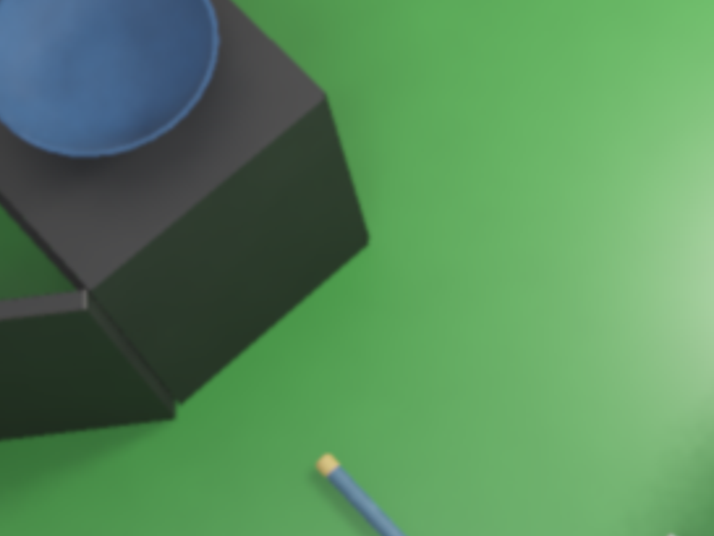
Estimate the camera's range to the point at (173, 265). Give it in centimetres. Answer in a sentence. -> The depth of the point at (173, 265) is 119 cm.
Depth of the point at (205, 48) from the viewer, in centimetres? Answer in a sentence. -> The distance from the camera to the point at (205, 48) is 116 cm.
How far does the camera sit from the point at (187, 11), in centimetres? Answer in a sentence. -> The point at (187, 11) is at a depth of 118 cm.
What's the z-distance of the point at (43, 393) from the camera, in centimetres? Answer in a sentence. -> Relative to the camera, the point at (43, 393) sits at a depth of 128 cm.
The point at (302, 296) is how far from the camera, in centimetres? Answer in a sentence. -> The picture puts the point at (302, 296) at a depth of 139 cm.
